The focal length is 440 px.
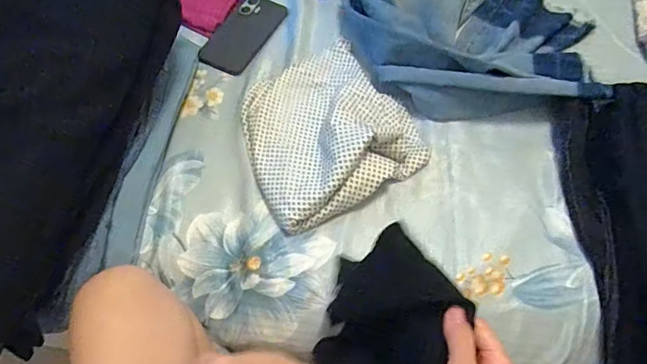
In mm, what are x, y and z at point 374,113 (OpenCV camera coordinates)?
(68, -94, 619)

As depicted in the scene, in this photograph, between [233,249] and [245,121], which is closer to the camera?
[233,249]

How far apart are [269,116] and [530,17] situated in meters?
0.448

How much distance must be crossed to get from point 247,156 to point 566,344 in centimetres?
45.8

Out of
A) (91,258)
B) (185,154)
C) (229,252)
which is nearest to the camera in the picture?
(91,258)

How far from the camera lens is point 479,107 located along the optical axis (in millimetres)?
627

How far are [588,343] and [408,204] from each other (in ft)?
0.856

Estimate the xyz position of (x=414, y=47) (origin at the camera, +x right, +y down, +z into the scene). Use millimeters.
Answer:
(128, -189, 644)

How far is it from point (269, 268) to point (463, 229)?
0.246 m

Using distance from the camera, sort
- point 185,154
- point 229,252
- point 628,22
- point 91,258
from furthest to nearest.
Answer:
point 628,22, point 185,154, point 229,252, point 91,258

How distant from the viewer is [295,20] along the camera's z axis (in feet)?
2.448

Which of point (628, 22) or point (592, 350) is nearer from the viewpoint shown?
point (592, 350)

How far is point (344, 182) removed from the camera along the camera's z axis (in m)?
0.546

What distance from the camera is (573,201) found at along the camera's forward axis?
564 mm

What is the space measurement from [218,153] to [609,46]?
617 mm

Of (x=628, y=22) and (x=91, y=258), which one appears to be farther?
(x=628, y=22)

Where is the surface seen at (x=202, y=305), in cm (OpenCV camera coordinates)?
(-15.1, 15.4, 54.1)

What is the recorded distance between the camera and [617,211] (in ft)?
1.735

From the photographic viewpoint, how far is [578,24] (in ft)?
2.356

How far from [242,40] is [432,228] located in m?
0.425

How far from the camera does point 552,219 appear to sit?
55.8 centimetres

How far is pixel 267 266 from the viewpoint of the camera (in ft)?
1.752

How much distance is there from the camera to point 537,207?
56.8 cm
